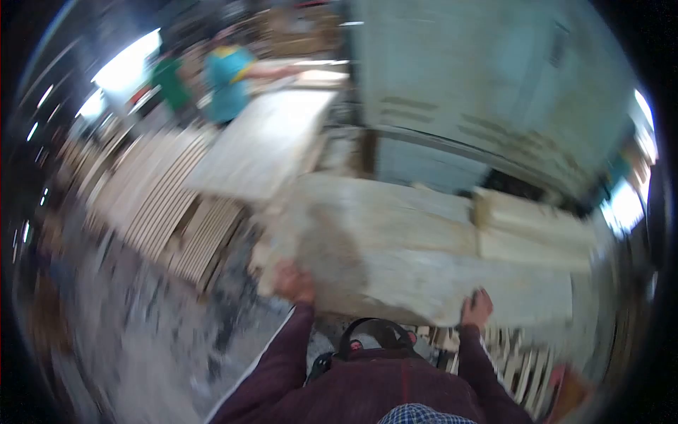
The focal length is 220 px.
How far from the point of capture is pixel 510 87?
38.3cm

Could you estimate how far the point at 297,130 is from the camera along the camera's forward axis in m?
0.94

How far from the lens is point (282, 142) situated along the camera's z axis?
916 mm

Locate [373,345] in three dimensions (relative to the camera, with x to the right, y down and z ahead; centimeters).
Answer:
(25.1, 80.2, 114.2)

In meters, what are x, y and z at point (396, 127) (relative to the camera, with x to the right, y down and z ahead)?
(0.233, -0.313, 0.720)

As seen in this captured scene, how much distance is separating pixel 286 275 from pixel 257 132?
0.75 meters

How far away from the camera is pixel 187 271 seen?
1266mm

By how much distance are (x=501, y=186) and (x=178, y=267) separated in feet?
6.22

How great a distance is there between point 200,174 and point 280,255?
79.1 cm

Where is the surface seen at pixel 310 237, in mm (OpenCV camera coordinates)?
(-70, 75, 700)

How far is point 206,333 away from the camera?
1.29m

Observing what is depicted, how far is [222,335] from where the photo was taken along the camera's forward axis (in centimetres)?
128.9

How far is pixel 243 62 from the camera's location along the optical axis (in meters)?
1.21

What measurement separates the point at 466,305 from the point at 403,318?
0.20 m

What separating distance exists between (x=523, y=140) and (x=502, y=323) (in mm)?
590

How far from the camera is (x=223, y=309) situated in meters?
1.39

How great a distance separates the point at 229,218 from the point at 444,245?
1.36 metres

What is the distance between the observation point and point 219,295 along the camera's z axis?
143.3cm
